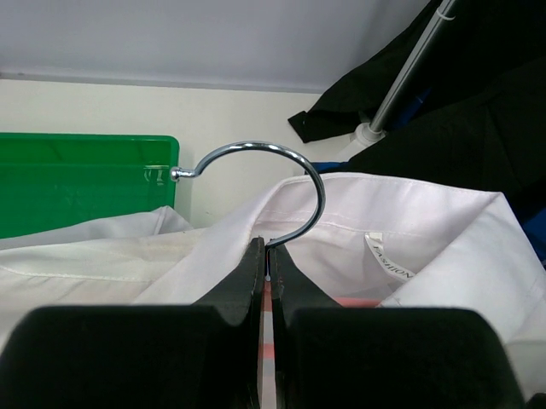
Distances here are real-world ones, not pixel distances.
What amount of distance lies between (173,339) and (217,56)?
666mm

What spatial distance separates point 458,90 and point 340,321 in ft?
1.776

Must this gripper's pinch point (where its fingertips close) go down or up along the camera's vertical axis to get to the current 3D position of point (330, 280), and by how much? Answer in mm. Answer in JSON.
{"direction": "down", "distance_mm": 24}

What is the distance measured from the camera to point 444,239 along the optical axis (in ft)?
0.633

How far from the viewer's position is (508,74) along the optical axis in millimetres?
248

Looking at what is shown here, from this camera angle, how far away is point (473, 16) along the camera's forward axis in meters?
0.421

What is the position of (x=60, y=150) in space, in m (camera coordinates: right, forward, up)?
(-0.324, 0.499, 0.087)

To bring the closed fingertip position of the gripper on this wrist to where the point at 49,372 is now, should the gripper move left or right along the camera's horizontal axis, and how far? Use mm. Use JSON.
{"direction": "left", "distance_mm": 19}

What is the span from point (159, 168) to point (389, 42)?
47.4cm

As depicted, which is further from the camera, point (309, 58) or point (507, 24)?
point (309, 58)

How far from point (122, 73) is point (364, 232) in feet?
2.072

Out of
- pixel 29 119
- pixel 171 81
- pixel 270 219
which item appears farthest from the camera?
pixel 171 81

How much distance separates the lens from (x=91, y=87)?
2.039 feet

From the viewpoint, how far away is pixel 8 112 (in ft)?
1.874

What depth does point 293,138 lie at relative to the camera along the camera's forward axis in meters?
0.613

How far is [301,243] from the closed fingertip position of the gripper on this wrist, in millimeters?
43

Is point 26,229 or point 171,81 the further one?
point 171,81

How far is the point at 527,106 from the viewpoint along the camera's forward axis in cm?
24.3

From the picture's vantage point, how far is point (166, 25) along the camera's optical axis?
563 millimetres

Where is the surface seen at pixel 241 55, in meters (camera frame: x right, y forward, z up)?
(-0.061, 0.621, 0.285)

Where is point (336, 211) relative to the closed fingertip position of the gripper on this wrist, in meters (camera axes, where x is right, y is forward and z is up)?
(0.036, 0.036, 0.017)

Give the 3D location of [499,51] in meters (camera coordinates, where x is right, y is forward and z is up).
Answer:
(0.277, 0.404, 0.192)

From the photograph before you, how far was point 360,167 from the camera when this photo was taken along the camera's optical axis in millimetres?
403

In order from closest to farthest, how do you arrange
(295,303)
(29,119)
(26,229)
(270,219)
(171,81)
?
(295,303), (270,219), (26,229), (29,119), (171,81)

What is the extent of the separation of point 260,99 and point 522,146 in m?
0.487

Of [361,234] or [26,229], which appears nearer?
[361,234]

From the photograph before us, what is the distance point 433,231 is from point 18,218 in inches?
21.32
